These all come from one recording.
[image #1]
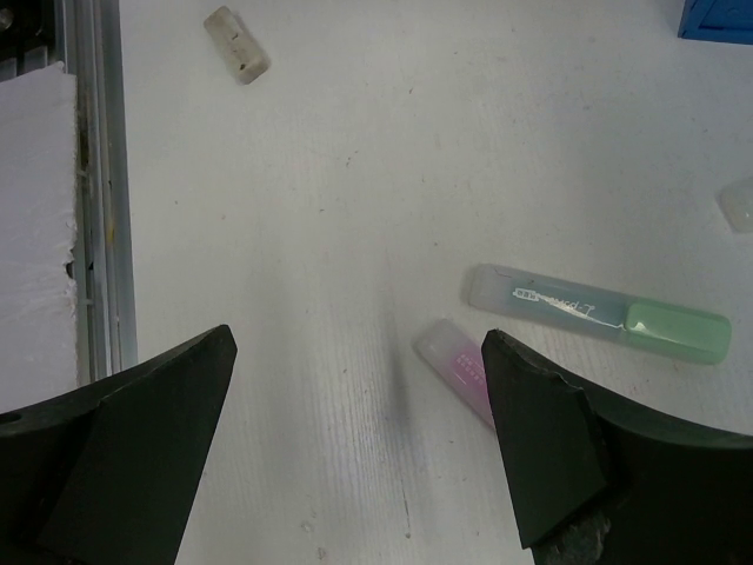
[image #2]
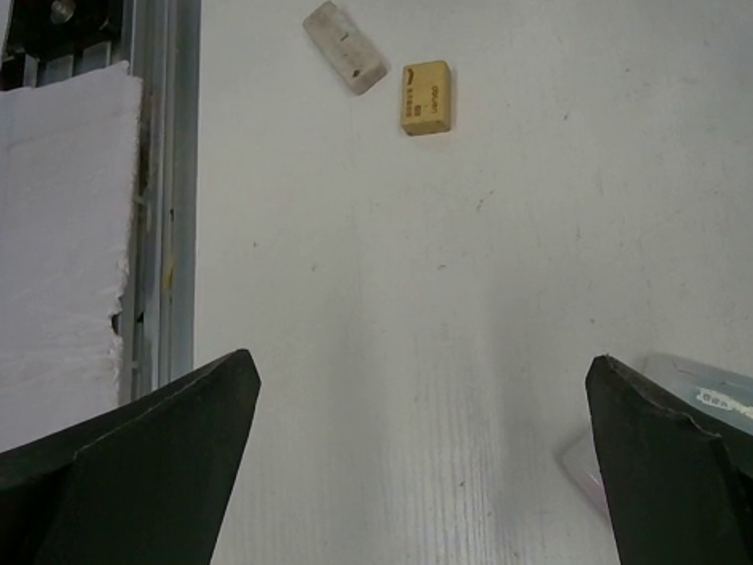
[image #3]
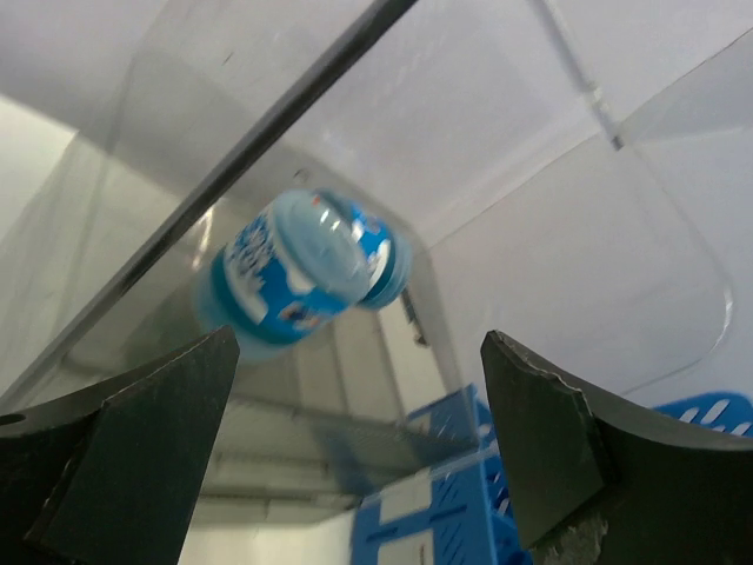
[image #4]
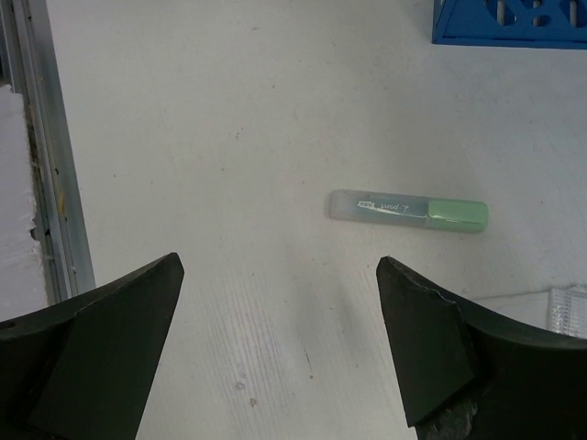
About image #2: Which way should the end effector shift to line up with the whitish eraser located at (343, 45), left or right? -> left
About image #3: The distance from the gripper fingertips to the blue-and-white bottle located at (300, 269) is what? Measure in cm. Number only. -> 8
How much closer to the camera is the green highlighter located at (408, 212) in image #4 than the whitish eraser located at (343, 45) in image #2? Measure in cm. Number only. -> 5
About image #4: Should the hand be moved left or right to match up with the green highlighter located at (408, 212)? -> right
